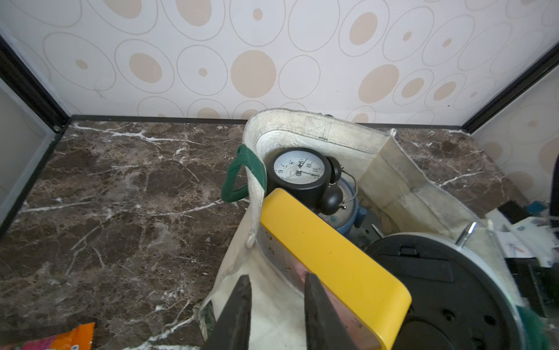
Along the tool's pointing axis, how far past the tip is the canvas bag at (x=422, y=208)? Measure in cm.

11.1 cm.

left or right to line up w/ the canvas bag?

Right.

The gripper tips — how far from the black clock? Measure in cm.

15.9 cm.

